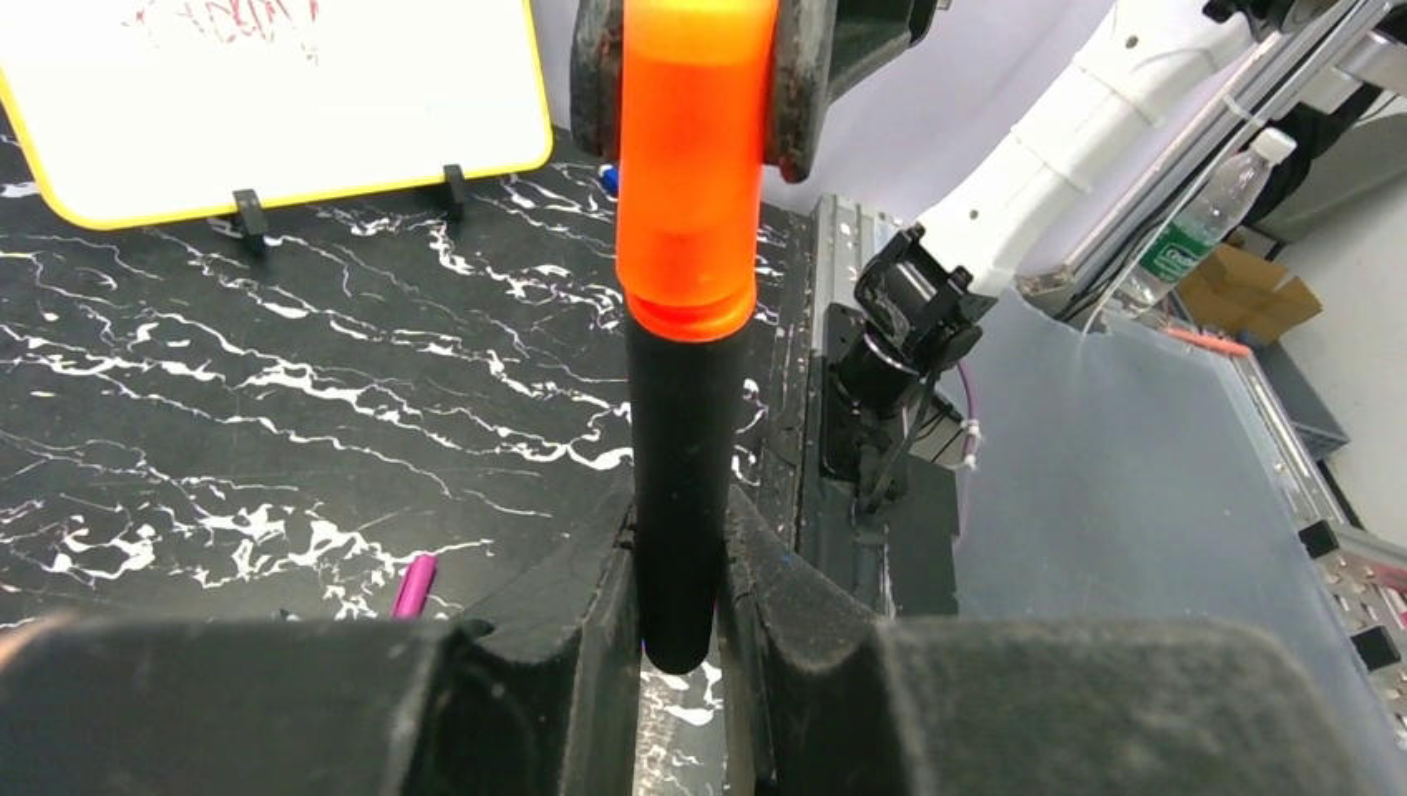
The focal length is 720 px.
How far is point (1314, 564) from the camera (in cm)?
65.4
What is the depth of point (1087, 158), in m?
0.419
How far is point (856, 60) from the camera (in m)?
0.121
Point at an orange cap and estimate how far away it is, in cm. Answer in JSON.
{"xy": [696, 40], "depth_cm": 6.6}
